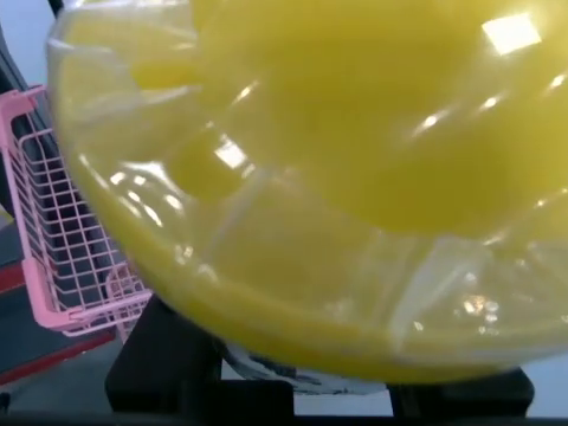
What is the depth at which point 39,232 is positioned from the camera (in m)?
0.436

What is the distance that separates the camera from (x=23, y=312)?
2.986 ft

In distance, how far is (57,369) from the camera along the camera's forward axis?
946 millimetres

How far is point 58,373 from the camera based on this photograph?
945 millimetres

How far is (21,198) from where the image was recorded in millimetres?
421

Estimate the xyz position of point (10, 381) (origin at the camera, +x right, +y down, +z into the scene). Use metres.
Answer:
(-0.647, 0.399, 0.885)

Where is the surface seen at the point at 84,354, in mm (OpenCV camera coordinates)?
(-509, 361, 967)

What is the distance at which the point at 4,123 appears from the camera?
44.5 cm

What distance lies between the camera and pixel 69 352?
92.3 centimetres

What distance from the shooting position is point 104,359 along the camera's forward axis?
98.2 cm
